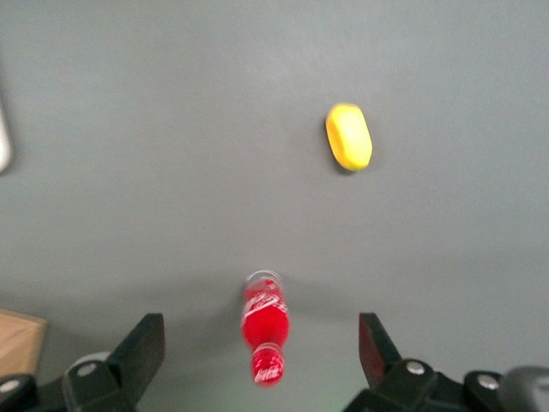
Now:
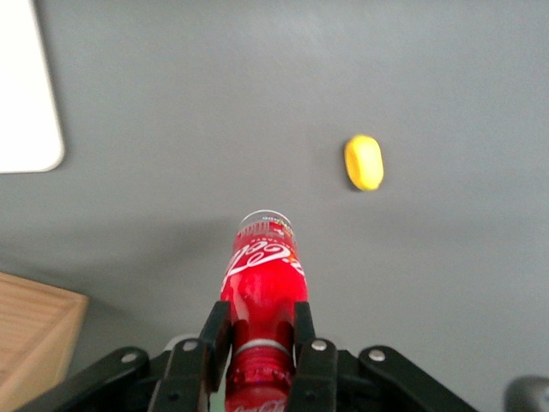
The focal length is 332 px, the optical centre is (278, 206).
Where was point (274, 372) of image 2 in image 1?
moved
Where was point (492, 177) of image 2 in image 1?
[509, 143]
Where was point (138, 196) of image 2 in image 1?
[94, 198]
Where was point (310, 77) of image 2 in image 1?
[273, 48]
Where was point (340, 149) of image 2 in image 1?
[318, 126]
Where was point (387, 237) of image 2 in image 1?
[390, 226]
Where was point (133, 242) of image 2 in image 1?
[92, 253]
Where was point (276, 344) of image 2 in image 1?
moved
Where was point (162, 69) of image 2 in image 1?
[109, 55]
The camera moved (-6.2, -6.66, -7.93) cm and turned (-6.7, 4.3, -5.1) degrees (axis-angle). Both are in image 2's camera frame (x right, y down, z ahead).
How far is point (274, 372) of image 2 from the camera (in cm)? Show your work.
In image 1: it moved, so can't triangulate
Estimated depth: about 11.6 cm
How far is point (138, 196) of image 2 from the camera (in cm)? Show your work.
In image 1: (94, 198)
Lens distortion: small
Without the rotation = (94, 198) rotated by (6.7, -4.3, 5.1) degrees = (61, 139)
Parallax in x = 61 - 138 = -77 px
Pixels from centre = 61 - 278 = -217 px
Depth = (focal length * move right - pixels from centre * move ahead) / parallax = (332 * (-6.2) - (-217) * (-7.93)) / (-77) = (-2058.4 - 1720.81) / (-77) = -3779.21 / (-77) = 49.1 cm
